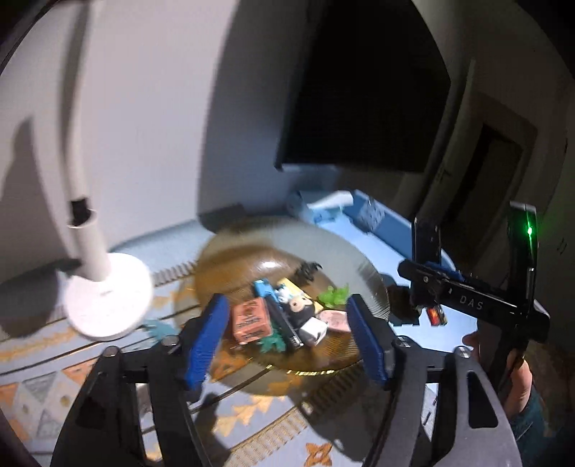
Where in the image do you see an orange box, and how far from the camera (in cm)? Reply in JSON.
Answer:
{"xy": [250, 320], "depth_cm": 24.3}

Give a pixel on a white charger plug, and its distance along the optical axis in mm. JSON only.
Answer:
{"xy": [313, 329], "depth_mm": 266}

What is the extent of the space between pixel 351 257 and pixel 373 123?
30.7 cm

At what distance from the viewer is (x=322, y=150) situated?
36.9 centimetres

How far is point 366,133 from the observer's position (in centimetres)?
42.2

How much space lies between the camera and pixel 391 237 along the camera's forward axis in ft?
1.799

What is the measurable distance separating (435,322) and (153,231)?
1.892 feet

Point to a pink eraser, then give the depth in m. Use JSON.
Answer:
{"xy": [336, 320], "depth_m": 0.300}

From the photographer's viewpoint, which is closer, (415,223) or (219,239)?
(219,239)

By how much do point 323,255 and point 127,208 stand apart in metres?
0.357

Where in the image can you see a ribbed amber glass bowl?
(359,259)

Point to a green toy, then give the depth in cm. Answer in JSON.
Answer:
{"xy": [334, 296], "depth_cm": 32.7}

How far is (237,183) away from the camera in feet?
1.407

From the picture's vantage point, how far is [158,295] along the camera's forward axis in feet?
0.920

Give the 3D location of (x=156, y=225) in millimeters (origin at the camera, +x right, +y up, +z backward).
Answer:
(-234, 26, -355)

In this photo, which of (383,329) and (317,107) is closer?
(383,329)

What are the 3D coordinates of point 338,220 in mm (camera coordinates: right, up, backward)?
(150, 53, -604)

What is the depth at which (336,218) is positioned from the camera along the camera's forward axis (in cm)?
61.1

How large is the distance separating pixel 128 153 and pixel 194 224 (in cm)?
19.5

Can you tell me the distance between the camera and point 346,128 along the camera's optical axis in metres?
0.371

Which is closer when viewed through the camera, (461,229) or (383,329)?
(383,329)

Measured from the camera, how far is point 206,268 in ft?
0.921

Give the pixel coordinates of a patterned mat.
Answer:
(43, 388)
